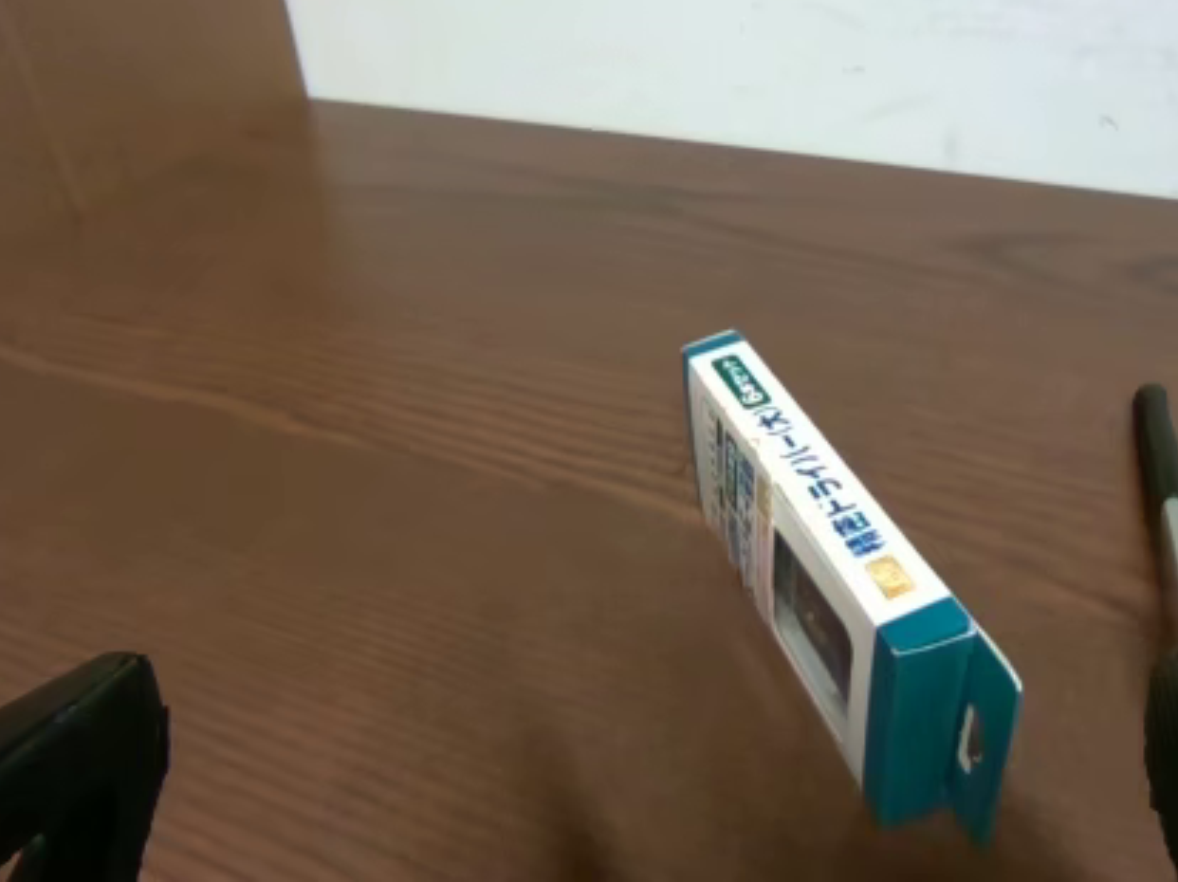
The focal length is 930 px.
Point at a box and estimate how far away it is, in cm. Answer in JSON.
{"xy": [906, 672], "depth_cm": 20.8}
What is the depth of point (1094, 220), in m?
0.542
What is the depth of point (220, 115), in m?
0.652
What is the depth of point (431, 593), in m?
0.318
